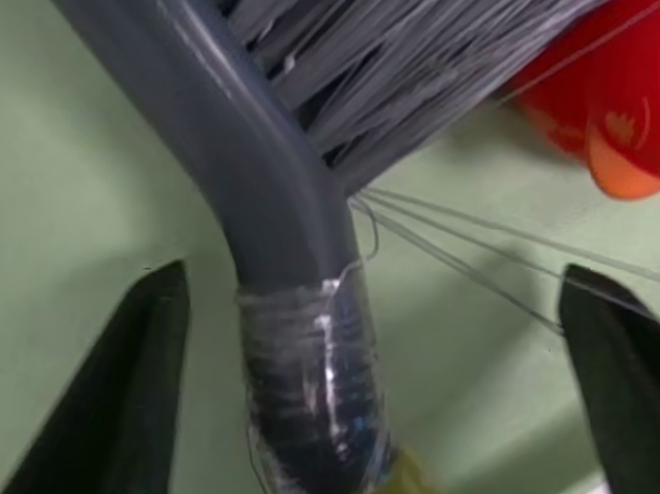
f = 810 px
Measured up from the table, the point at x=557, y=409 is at 0 cm.
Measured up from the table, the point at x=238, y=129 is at 4 cm.
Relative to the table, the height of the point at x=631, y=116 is 3 cm.
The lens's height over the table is 13 cm.
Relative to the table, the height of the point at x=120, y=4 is 4 cm.
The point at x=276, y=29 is 3 cm above the table.
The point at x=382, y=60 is 3 cm above the table.
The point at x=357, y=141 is 3 cm above the table.
